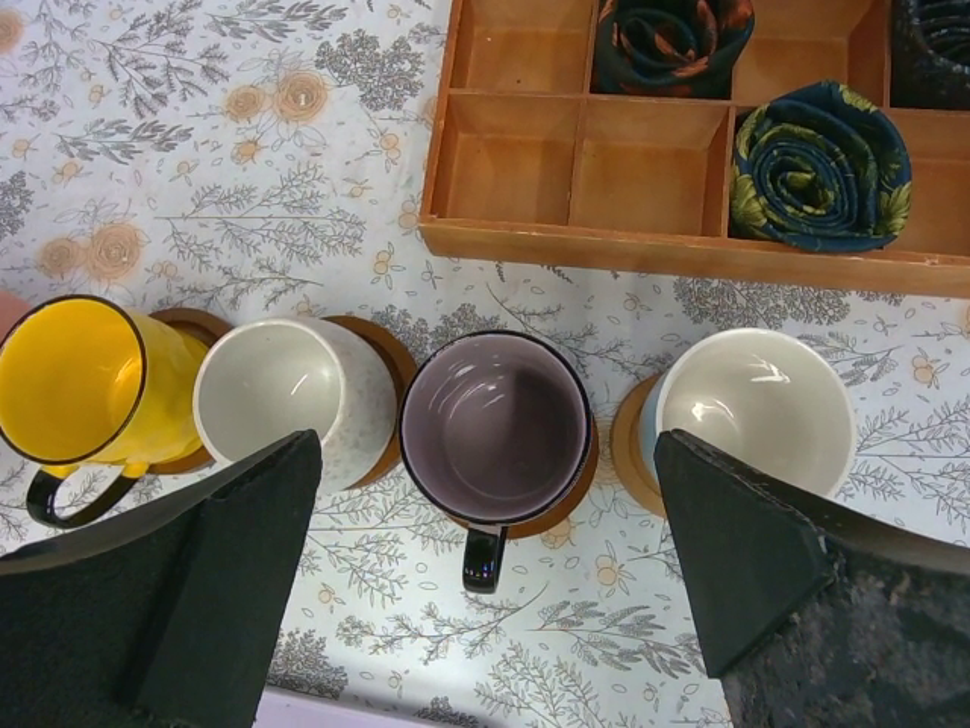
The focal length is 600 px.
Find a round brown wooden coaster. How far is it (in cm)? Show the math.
Location: (631, 469)
Edge pixels: (634, 388), (638, 503)
Apparent size = √((638 - 634)² + (503 - 388)²) = 115 px
Real size ≈ 6.7 cm
Depth = focal length × real size / apparent size = 600 × 6.7 / 115 = 35.0 cm
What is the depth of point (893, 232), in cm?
29.9
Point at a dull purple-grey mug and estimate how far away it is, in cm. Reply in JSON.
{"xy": [496, 420], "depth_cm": 35.5}
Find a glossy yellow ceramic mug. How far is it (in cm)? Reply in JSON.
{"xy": [96, 375], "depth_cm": 35.7}
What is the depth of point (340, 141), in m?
0.41
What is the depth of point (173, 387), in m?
0.31
